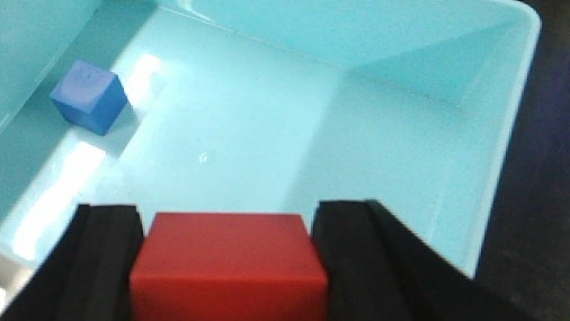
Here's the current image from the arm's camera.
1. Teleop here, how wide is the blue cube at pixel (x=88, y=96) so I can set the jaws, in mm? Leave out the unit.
45
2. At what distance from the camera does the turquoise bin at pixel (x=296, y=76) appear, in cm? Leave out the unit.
41.6
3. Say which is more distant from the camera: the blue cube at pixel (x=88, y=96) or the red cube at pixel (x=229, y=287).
blue cube
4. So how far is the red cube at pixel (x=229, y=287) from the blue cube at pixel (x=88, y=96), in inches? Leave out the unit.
11.7
